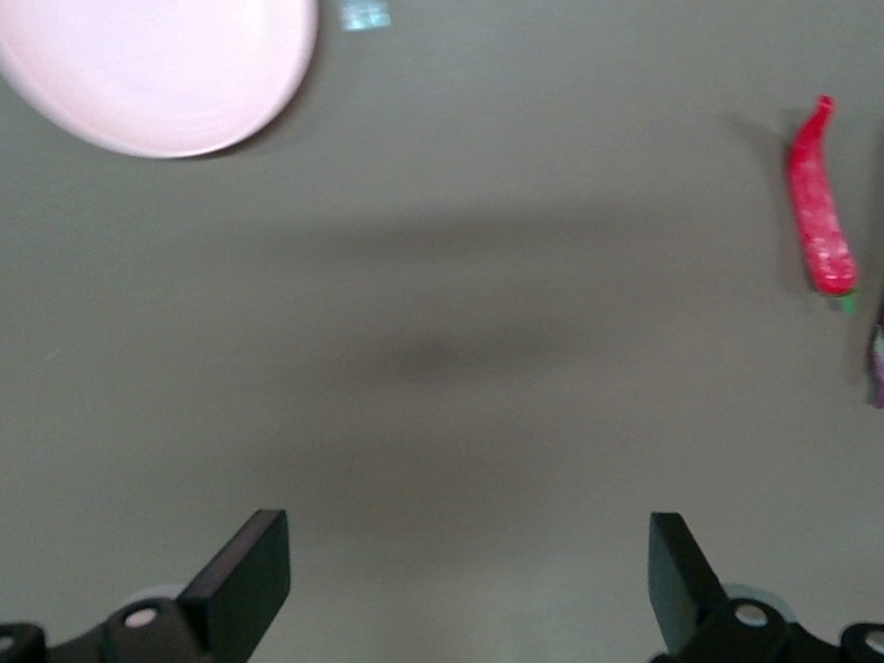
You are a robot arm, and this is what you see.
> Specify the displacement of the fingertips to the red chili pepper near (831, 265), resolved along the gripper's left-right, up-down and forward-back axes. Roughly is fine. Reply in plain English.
Your fingertips get to the red chili pepper near (831, 265) if you move the hand 260 mm right, 58 mm up and 314 mm forward.
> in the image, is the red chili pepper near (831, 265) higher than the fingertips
Yes.
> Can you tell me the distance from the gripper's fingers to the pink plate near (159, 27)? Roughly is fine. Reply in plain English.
The Euclidean distance from the gripper fingertips to the pink plate near (159, 27) is 397 mm.
